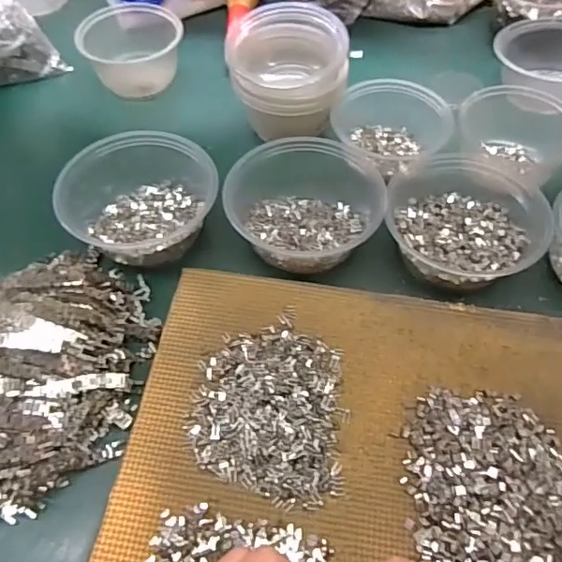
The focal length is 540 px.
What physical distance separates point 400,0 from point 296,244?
43.6cm

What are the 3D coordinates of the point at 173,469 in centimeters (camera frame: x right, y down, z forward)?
(-7.5, 13.2, 37.5)

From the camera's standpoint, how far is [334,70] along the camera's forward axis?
1.714ft

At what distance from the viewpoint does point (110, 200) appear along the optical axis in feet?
1.669

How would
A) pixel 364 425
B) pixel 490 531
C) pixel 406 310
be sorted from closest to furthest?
pixel 490 531 < pixel 364 425 < pixel 406 310

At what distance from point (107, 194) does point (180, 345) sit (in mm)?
170

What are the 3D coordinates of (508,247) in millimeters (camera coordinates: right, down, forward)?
(194, -28, 457)

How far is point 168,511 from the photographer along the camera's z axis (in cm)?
35.7

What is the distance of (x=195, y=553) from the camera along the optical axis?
0.342 metres

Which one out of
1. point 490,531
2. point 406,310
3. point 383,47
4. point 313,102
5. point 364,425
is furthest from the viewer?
point 383,47

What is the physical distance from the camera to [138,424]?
39.6 cm

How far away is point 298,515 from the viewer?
1.171 ft

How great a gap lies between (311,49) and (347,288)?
264 millimetres

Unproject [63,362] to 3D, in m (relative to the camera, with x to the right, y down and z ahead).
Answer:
(-0.158, 0.059, 0.388)

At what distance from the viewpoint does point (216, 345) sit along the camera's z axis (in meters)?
0.430

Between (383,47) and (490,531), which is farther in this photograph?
(383,47)

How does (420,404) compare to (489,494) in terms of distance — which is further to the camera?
(420,404)

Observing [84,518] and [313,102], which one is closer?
[84,518]

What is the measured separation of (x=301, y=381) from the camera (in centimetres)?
40.0

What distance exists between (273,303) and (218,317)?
0.049 metres

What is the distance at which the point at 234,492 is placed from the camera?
366 mm

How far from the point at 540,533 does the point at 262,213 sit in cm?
32.6

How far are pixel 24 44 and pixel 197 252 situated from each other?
13.87 inches
